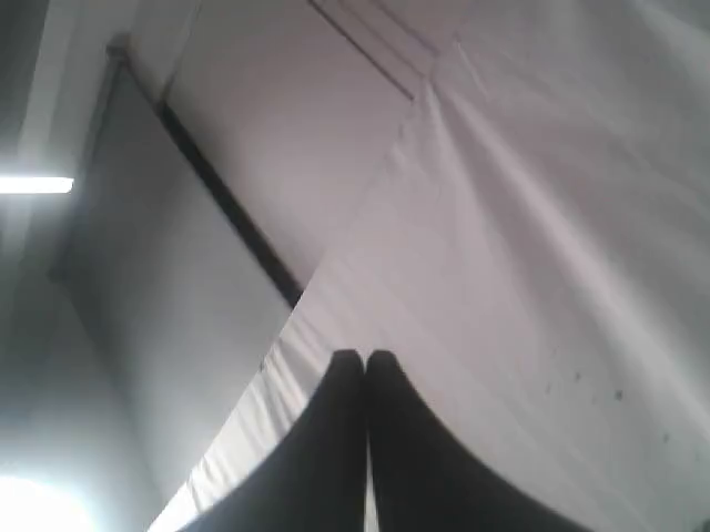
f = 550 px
[INFO] point x=98, y=171 z distance from camera: 142.3 cm
[INFO] camera range to point x=535, y=333: 49.2 cm
[INFO] measured distance point x=500, y=51 to point x=497, y=440: 37.8 cm
[INFO] depth of point x=233, y=328: 99.5 cm
[INFO] point x=514, y=423 camera range: 50.0 cm
[INFO] point x=500, y=51 range from camera: 55.2 cm
[INFO] distance camera to point x=497, y=440: 50.9 cm
